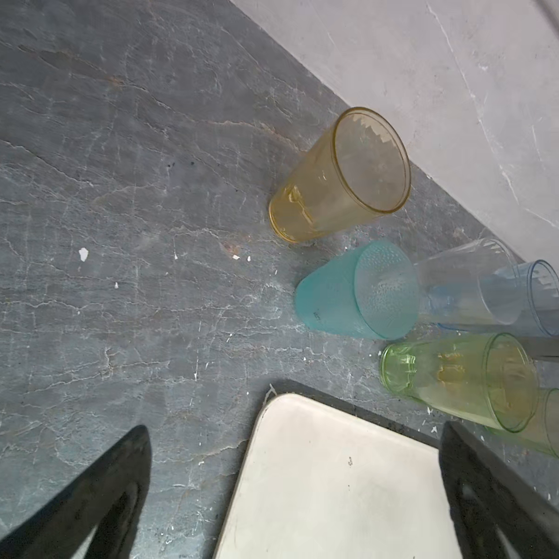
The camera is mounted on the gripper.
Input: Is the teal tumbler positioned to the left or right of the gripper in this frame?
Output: right
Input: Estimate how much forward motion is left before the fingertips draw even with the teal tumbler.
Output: 149 mm
